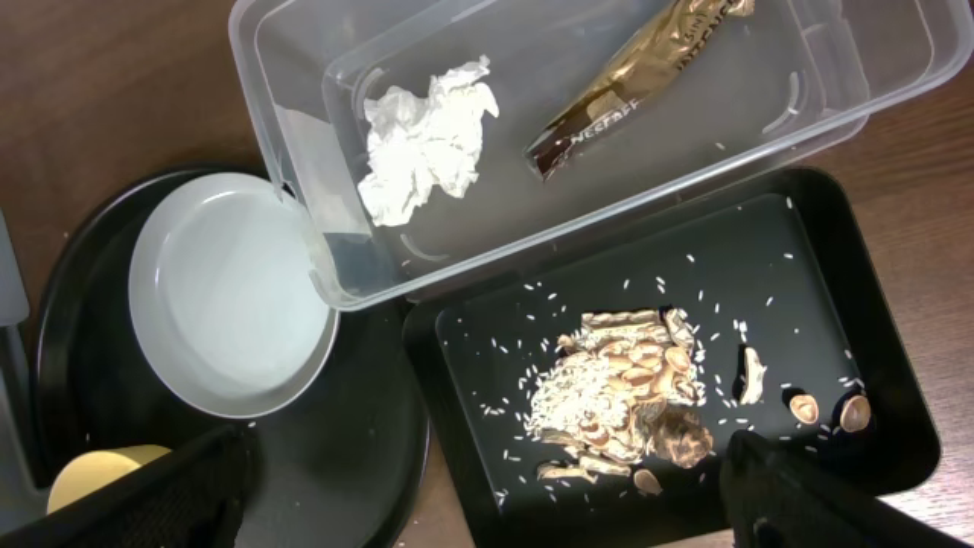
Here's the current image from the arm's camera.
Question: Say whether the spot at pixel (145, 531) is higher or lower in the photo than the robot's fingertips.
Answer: The spot at pixel (145, 531) is lower in the photo.

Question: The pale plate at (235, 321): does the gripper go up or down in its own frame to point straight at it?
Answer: The gripper should go down.

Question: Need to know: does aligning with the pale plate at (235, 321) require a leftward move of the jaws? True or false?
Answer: True.

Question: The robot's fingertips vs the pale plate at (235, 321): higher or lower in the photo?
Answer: In the photo, the robot's fingertips appear lower than the pale plate at (235, 321).

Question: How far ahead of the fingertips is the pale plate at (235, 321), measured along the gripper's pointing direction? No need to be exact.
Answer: I'd say 27 centimetres.

